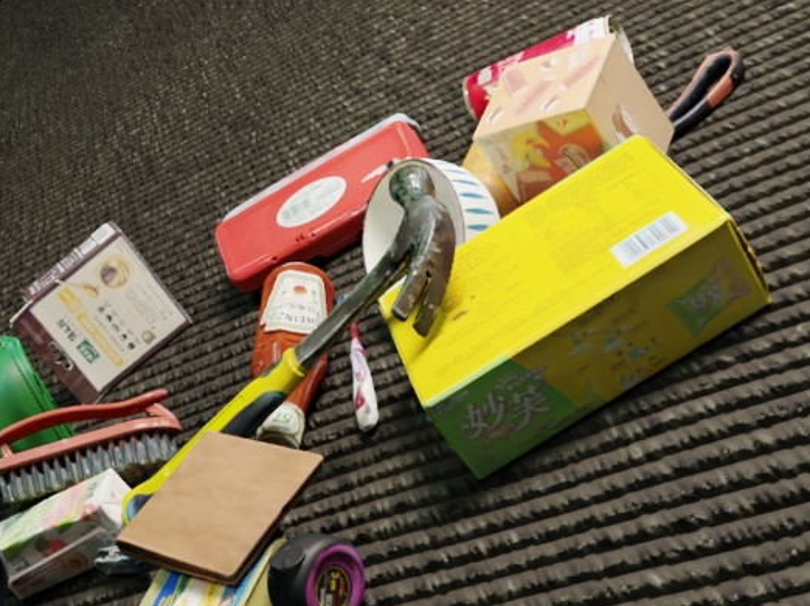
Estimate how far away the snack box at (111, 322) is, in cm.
127.3
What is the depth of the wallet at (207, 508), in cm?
89.0
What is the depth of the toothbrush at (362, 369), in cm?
105.1
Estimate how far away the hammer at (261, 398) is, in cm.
96.2
